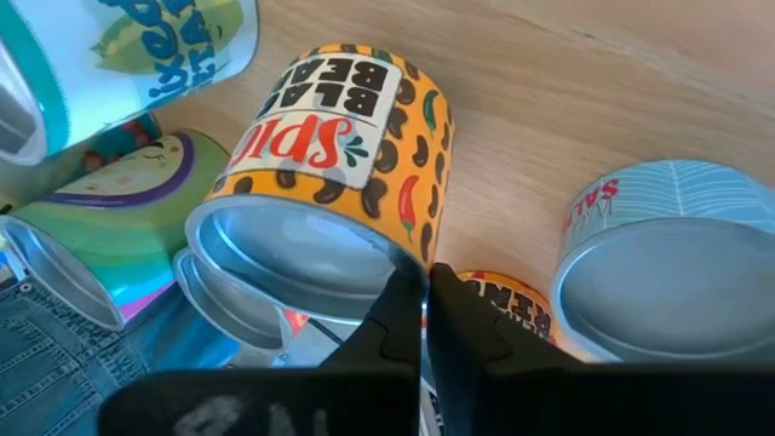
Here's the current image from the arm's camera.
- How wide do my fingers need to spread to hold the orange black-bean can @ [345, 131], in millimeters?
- About 58mm, judging by the image.
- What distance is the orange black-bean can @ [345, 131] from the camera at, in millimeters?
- Around 94mm.
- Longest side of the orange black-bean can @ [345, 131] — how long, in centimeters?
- 8.4cm or so.
